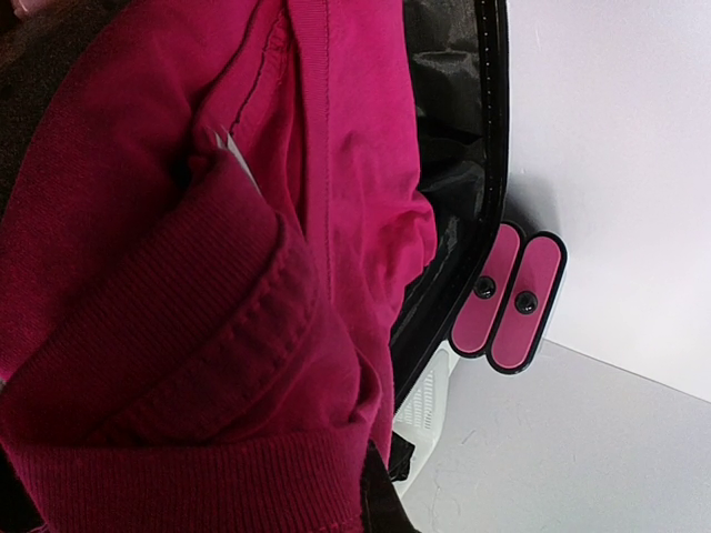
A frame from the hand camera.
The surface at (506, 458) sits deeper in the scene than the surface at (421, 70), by 474 mm.
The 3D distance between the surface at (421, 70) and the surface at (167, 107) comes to 241 mm.
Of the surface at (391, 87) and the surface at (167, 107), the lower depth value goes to the surface at (167, 107).
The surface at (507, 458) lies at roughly 745 mm from the camera.
